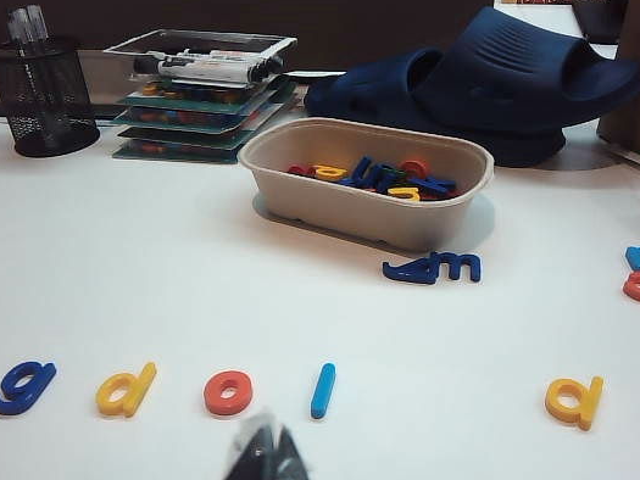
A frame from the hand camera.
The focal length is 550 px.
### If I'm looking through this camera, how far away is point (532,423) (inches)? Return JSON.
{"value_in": 10.6}

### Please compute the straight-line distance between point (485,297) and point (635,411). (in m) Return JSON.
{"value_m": 0.102}

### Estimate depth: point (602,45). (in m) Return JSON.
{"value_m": 0.821}

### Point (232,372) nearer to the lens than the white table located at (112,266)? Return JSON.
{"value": true}

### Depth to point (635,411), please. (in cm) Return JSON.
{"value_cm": 27.1}

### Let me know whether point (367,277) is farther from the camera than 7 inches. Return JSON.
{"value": true}

